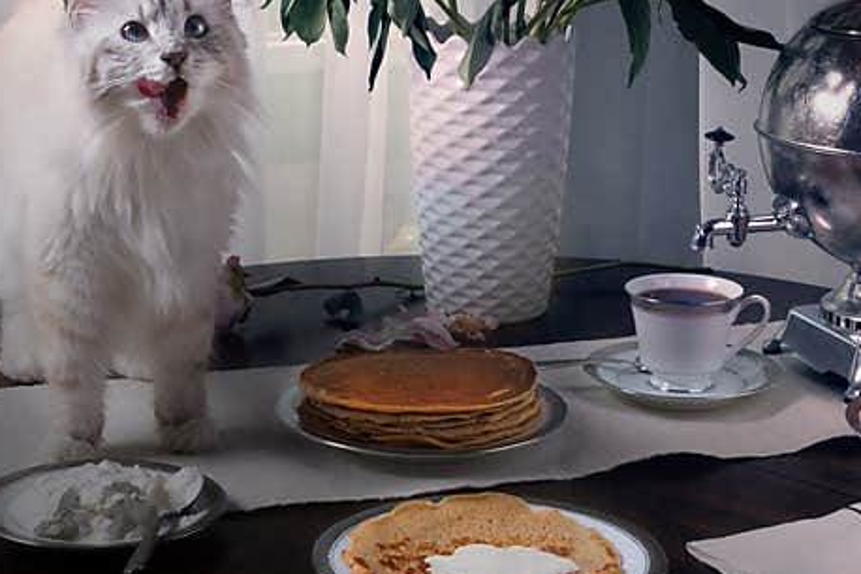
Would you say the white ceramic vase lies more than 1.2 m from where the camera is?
Yes.
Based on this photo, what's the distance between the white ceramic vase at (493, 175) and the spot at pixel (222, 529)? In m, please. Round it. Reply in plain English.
About 0.5 m, straight-line.
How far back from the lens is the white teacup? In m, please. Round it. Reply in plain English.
I'd estimate 1.9 m.
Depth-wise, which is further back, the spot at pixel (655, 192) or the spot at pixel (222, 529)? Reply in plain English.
The spot at pixel (655, 192) is further away.
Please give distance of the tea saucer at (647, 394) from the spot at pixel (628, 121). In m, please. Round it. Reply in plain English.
About 0.8 m, straight-line.
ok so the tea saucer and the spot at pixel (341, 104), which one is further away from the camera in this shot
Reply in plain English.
The spot at pixel (341, 104) is the more distant one.
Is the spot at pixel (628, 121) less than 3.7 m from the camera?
Yes.
